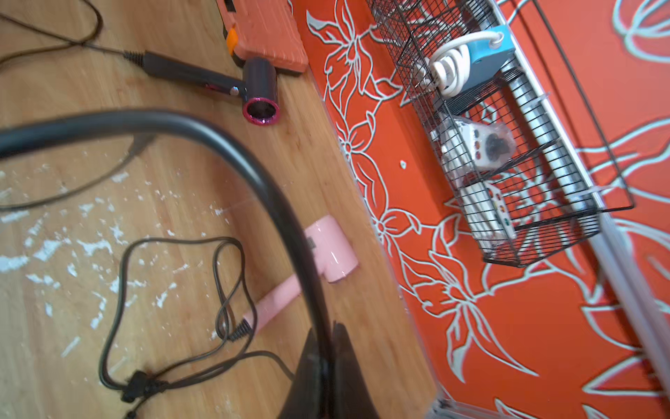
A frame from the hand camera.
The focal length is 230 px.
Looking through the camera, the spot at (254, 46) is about 0.514 meters away.
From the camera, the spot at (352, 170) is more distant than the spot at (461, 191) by 0.314 meters.
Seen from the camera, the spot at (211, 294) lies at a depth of 0.364 meters.
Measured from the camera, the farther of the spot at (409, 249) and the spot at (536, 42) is the spot at (409, 249).
